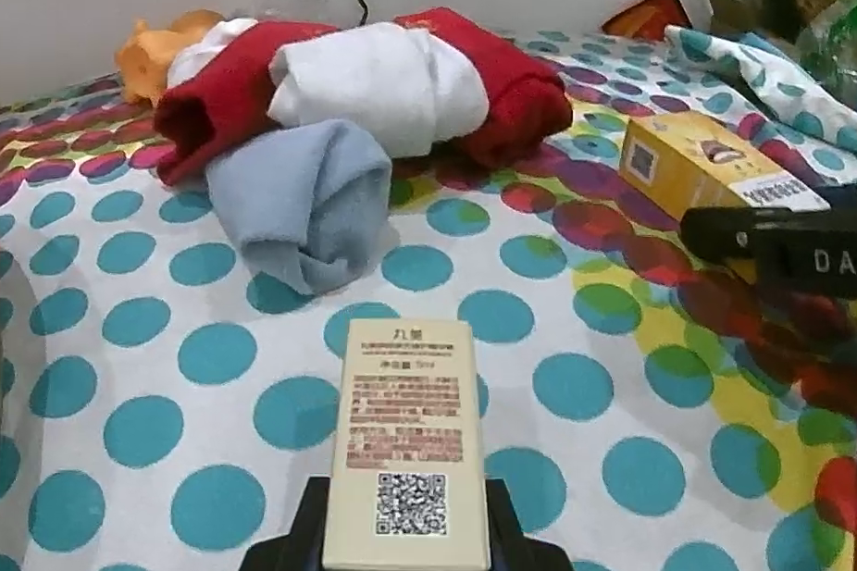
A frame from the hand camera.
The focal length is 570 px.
How wide is the QR code at (411, 498) where the fingers would close on it? Answer in centimetres. Use a full sentence.

The width of the QR code at (411, 498) is 1.2 cm.

Camera-to-QR code at (411, 498) range? Answer in centimetres. Use a full sentence.

The z-distance from the camera to the QR code at (411, 498) is 9.9 cm.

